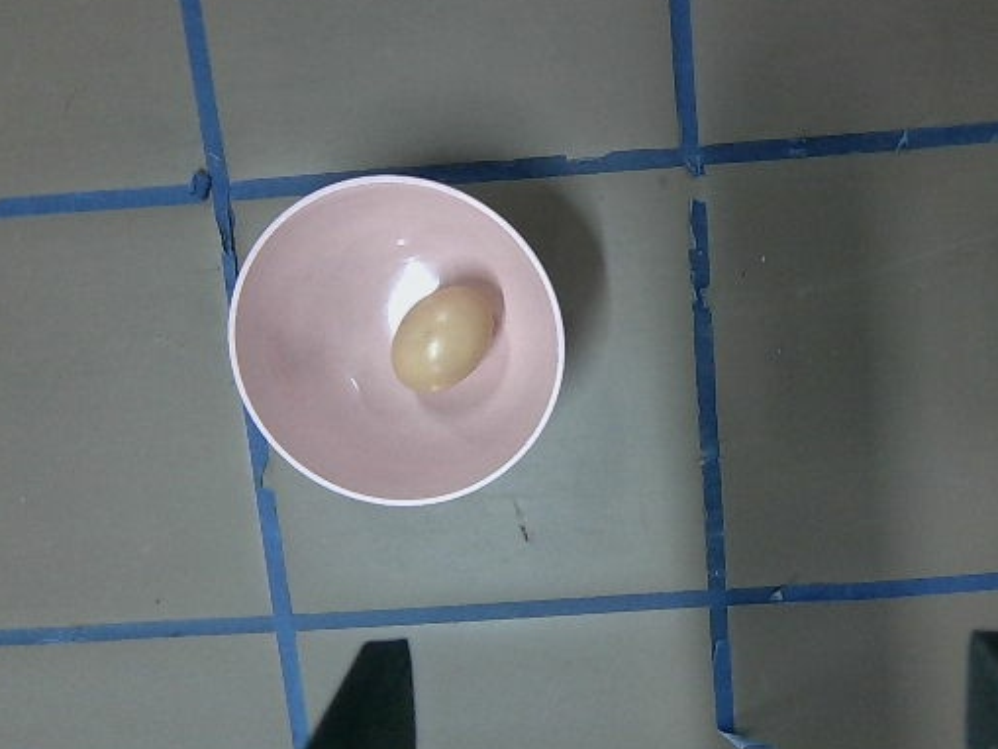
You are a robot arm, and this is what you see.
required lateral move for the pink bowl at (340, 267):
left
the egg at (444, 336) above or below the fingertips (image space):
above
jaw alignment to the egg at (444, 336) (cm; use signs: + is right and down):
-9.2, -2.8
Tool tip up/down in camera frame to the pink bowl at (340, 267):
up
